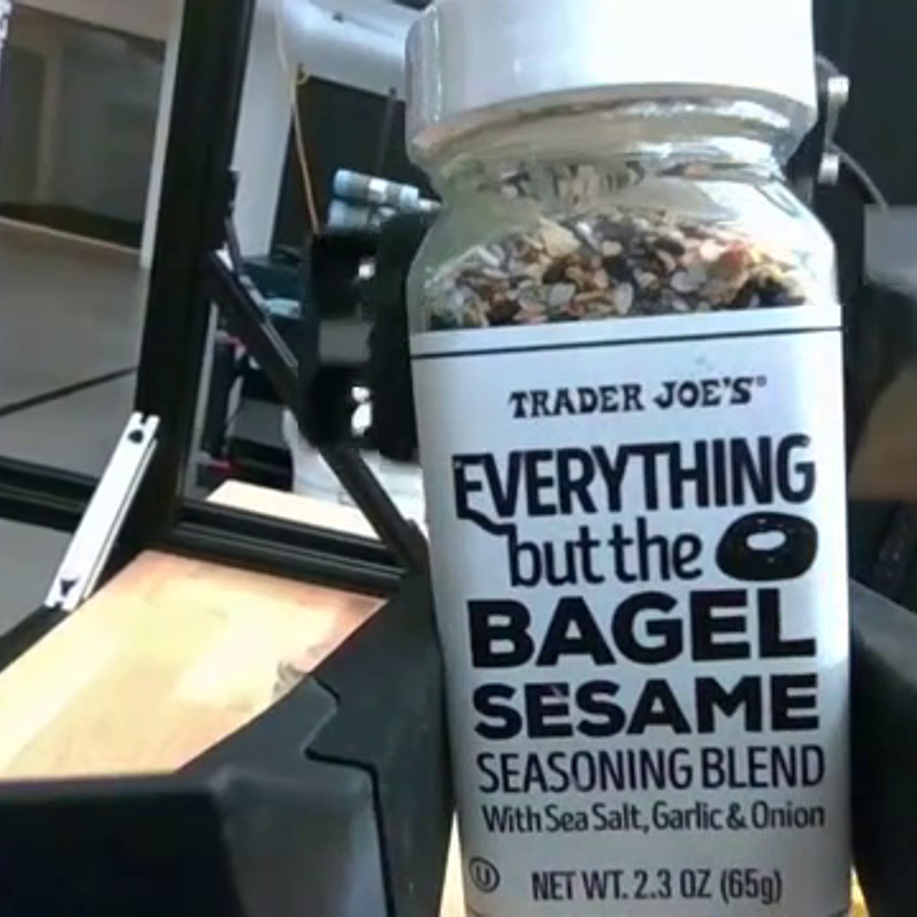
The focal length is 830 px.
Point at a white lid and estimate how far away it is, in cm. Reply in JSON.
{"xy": [505, 54], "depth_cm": 7.6}
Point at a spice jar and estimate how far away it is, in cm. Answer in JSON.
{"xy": [630, 441], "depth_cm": 7.7}
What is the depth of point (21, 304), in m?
3.961
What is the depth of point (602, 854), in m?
0.081
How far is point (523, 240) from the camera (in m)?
0.078
